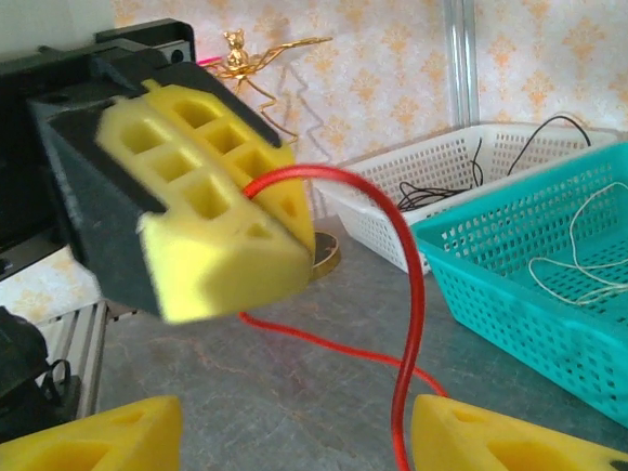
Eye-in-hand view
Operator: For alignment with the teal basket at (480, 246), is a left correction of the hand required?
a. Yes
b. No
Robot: b.
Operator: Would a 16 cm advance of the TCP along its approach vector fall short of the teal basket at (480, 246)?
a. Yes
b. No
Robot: a.
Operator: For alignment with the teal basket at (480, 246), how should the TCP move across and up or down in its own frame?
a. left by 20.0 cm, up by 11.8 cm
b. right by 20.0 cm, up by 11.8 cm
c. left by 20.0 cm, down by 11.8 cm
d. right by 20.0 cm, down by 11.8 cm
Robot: d.
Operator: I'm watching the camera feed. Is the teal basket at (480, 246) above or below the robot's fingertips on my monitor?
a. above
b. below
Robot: a.
